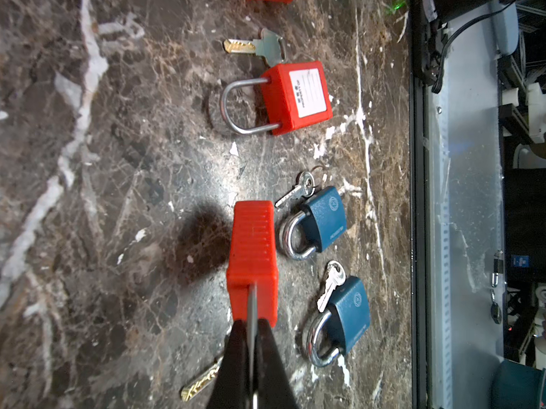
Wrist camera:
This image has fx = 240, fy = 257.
Could you estimate how far point (387, 36) is from the camera?
(a) 922 millimeters (b) 1680 millimeters (c) 506 millimeters (d) 278 millimeters
Answer: (d)
From where the camera stands, is point (275, 381) or point (286, 174) closer?
(a) point (286, 174) (b) point (275, 381)
Answer: (b)
Using depth, how far is point (275, 381) from point (187, 224)?
(a) 85 millimeters (b) 43 millimeters (c) 166 millimeters
Answer: (a)
From the camera, how far is point (102, 20)?
(a) 100 millimeters (b) 810 millimeters (c) 403 millimeters (d) 201 millimeters
Answer: (a)
how far point (387, 36) from point (99, 25)
(a) 1705 millimeters (b) 946 millimeters (c) 291 millimeters (d) 524 millimeters
Answer: (c)
does the camera sit more than 50 millimeters from point (33, 83)
(a) Yes (b) No
Answer: (a)
Depth reading at point (99, 25)?
(a) 158 millimeters (b) 99 millimeters (c) 252 millimeters
Answer: (b)
